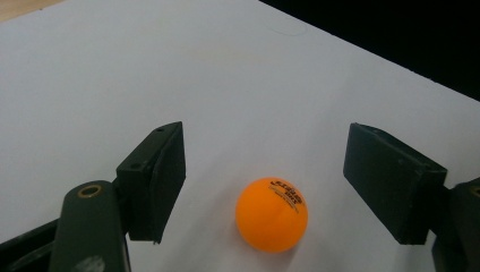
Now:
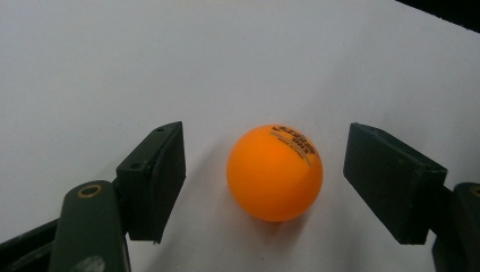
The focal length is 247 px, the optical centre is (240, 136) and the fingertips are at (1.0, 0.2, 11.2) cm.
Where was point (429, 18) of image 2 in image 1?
[404, 71]
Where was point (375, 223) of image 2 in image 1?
[351, 254]
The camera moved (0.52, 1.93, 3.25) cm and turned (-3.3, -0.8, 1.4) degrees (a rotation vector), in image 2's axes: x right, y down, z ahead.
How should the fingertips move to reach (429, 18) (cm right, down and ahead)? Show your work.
In image 1: (404, 71)
Lens distortion: small
Without the rotation = (404, 71) rotated by (3.3, 0.8, -1.4) degrees = (410, 51)
Disparity in y = 51 - 18 = 33 px
Pixels from centre = 51 - 136 = -85 px
Depth = (focal length × move down - pixels from centre × move ahead) / disparity = (247 × 1.93 - (-85) × 3.25) / 33 = (476.71 - (-276.25)) / 33 = 752.96 / 33 = 22.8 cm
Right of the camera ≈ 17.7 cm
Down from the camera ≈ -11.0 cm
Offset = (right, down, depth) - fingertips = (17.7, -11.0, 22.8) - (1.0, 0.2, 11.2) = (16.7, -11.2, 11.6) cm
Is that point where the fingertips would close? no
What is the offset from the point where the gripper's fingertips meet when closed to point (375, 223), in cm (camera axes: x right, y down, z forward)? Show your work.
In image 1: (351, 254)
Lens distortion: small
Without the rotation = (351, 254) rotated by (3.3, 0.8, -1.4) degrees = (355, 235)
Disparity in x = 355 - 375 = -20 px
Pixels from centre = 355 - 240 = 115 px
Depth = (focal length × move right - pixels from centre × move ahead) / disparity = (247 × 0.52 - 115 × 3.25) / (-20) = (128.44 - 373.75) / (-20) = -245.31 / (-20) = 12.3 cm
Right of the camera = (x - centre x) × depth / focal length = (375 - 240) × 12.3 / 247 = 6.7 cm
Down from the camera = (y - centre y) × depth / focal length = (223 - 136) × 12.3 / 247 = 4.3 cm
Offset = (right, down, depth) - fingertips = (6.7, 4.3, 12.3) - (1.0, 0.2, 11.2) = (5.7, 4.1, 1.1) cm
Is that point where the fingertips would close? no
